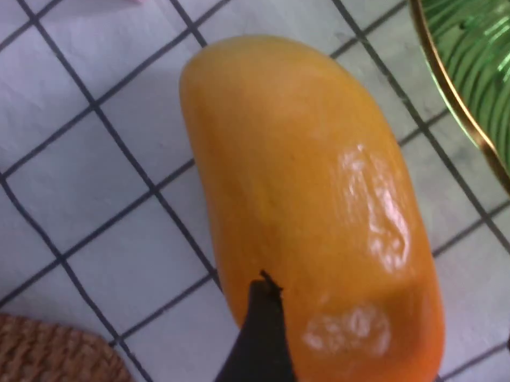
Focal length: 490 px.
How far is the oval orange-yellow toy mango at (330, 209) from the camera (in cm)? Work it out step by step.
Physical span ≈ 5.7 cm
Endpoints: (210, 224), (415, 199)
Apparent span = sqrt((415 - 210)^2 + (224 - 199)^2) = 207 px
Depth = focal length * physical span / apparent span = 490 * 5.7 / 207 = 13.5 cm
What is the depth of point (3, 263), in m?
0.207
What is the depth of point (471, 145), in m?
0.180
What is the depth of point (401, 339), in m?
0.132
